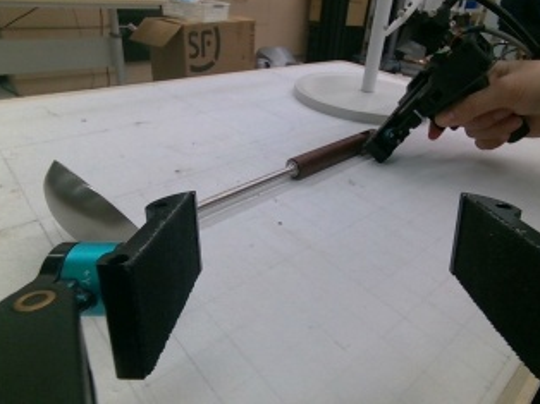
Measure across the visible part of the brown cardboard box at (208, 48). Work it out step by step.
True span ≈ 54.8 cm
Edge pixels: (150, 48), (253, 48)
Span in the image = 253 - 150 = 103 px
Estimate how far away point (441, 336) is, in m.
0.19
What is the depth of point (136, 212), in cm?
25.7
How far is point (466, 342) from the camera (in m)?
0.19
